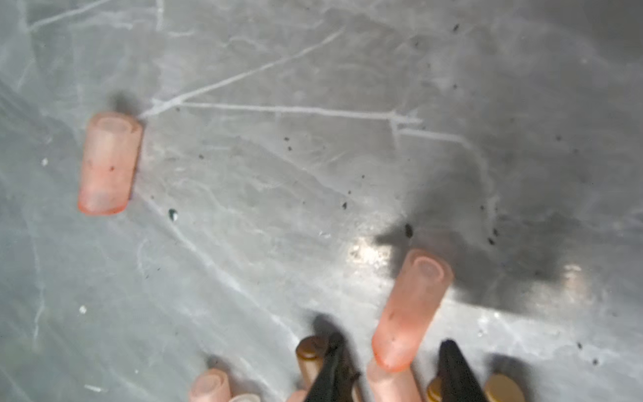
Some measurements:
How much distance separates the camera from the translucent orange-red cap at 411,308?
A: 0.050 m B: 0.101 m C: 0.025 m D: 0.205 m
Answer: B
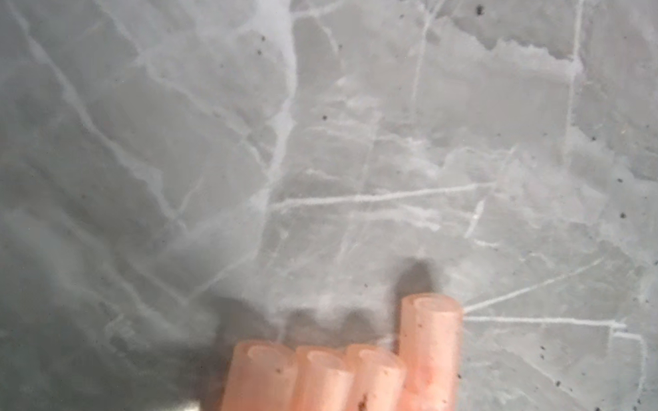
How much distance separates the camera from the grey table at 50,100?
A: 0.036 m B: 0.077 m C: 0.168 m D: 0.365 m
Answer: B
